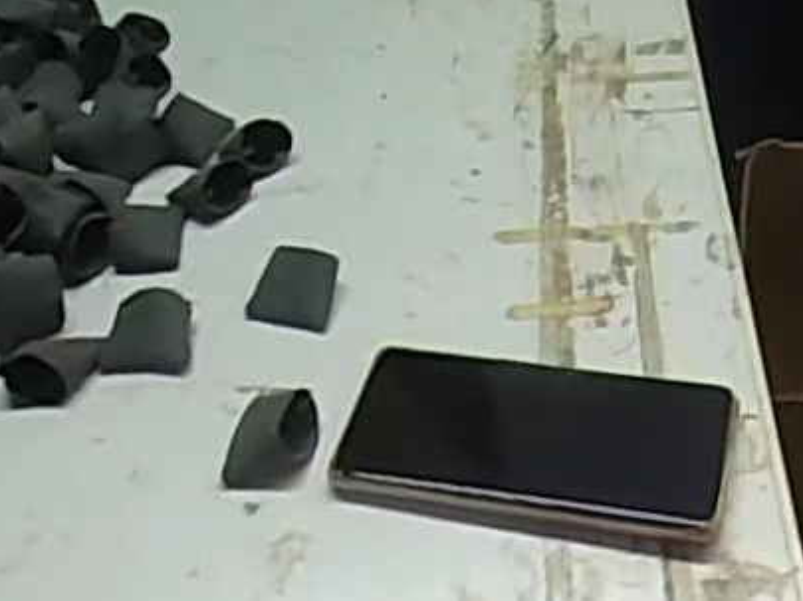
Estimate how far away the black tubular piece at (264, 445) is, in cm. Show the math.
Edges: (271, 391), (271, 490)
Actual size parallel to the image plane ≈ 4.3 cm
Size in the image = 490 − 391 = 99 px
Focal length ≈ 1150 px
Distance from the camera = focal length × actual size / size in the image = 1150 × 4.3 / 99 = 49.9 cm
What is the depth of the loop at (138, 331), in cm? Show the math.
Edges: (101, 349), (190, 349)
Actual size parallel to the image plane ≈ 4.2 cm
Size in the image = 190 − 101 = 89 px
Distance from the camera = focal length × actual size / size in the image = 1150 × 4.2 / 89 = 54.3 cm
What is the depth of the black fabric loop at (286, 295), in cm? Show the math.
Edges: (250, 297), (331, 312)
Actual size parallel to the image plane ≈ 4.0 cm
Size in the image = √((331 − 250)² + (312 − 297)²) = 82 px
Distance from the camera = focal length × actual size / size in the image = 1150 × 4.0 / 82 = 56.1 cm
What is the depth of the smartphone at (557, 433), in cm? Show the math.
Edges: (349, 418), (727, 465)
Actual size parallel to the image plane ≈ 16.0 cm
Size in the image = √((727 − 349)² + (465 − 418)²) = 381 px
Distance from the camera = focal length × actual size / size in the image = 1150 × 16.0 / 381 = 48.3 cm
